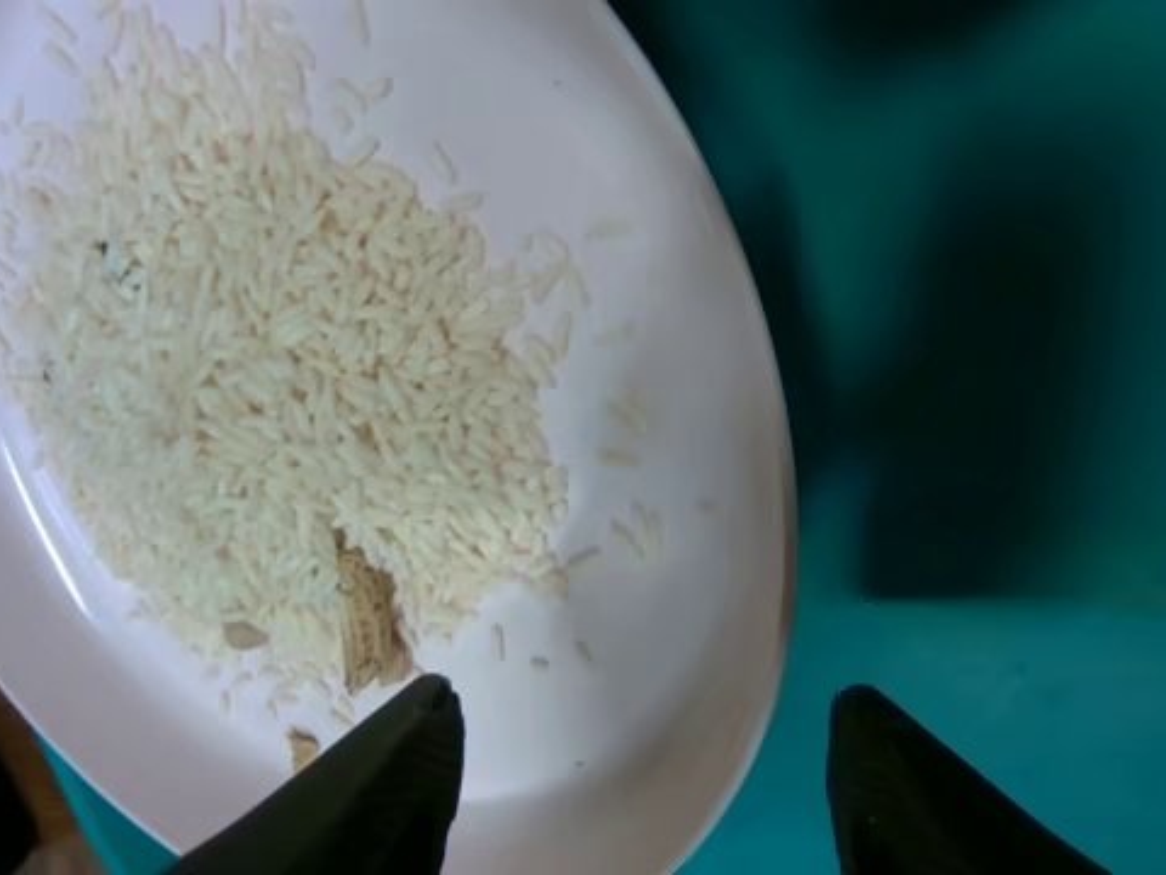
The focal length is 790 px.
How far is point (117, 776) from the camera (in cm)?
16.4
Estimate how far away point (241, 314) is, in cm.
13.5
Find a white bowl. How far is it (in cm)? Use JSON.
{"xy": [615, 737], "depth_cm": 13.5}
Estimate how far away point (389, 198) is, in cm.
12.0
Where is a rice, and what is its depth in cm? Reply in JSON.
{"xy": [270, 392], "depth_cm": 13.8}
